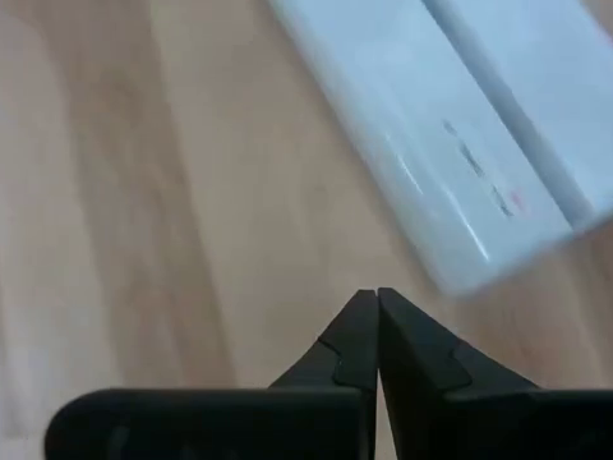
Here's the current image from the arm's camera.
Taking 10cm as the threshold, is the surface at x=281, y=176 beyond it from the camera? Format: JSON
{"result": true}
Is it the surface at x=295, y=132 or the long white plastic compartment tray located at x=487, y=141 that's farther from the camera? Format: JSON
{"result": "surface at x=295, y=132"}
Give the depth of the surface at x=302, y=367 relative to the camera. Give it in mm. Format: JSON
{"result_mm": 65}
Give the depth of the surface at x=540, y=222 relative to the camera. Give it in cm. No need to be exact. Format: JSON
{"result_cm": 12}
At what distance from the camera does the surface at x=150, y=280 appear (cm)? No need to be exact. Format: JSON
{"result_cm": 17}
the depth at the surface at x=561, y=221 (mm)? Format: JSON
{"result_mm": 122}
